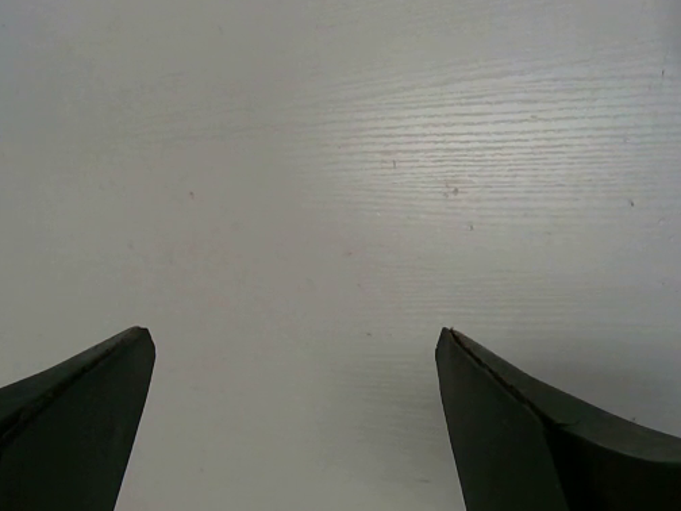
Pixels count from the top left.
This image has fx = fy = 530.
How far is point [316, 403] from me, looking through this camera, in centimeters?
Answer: 35.1 cm
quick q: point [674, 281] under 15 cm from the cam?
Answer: Nope
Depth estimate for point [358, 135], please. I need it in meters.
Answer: 0.335 m
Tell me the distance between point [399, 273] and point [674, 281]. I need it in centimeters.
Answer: 14.4 cm
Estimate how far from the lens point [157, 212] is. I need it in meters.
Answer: 0.397 m
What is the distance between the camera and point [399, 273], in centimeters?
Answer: 32.8 cm
